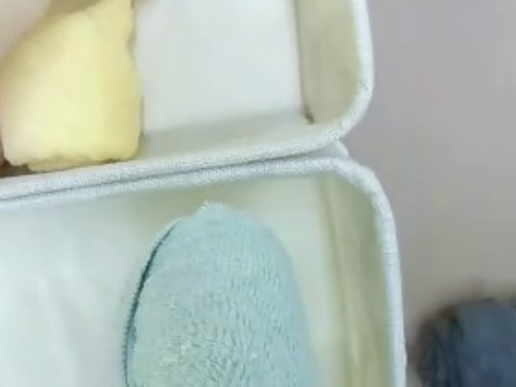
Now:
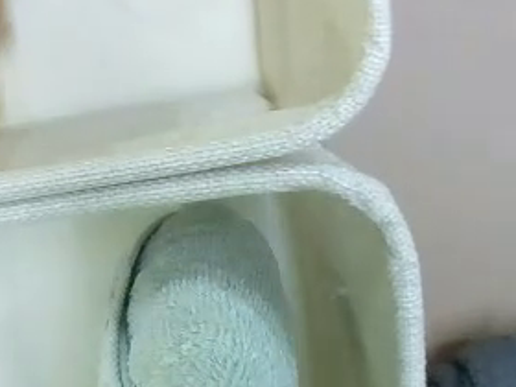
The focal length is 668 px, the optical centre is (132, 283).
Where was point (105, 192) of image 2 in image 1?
[204, 172]
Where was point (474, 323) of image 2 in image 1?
[468, 291]
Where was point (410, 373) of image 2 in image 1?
[392, 290]
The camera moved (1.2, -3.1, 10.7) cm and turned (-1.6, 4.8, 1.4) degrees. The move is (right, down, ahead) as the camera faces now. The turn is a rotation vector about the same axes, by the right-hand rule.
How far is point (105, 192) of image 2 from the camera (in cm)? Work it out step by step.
Match in image 1: (204, 172)
Lens distortion: small
Without the rotation = (204, 172) rotated by (1.6, -4.8, -1.4) degrees = (145, 152)
Parallax in x = 145 - 105 = 40 px
Pixels from centre = 145 - 132 = 13 px
Depth = (focal length · move right - pixels from centre · move ahead) / parallax = (668 · 1.2 - 13 · 10.7) / 40 = (801.6 - 139.1) / 40 = 662.5 / 40 = 16.6 cm
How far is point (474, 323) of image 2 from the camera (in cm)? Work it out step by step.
Match in image 1: (468, 291)
Lens distortion: too large to triangulate
Depth ≈ 30.5 cm
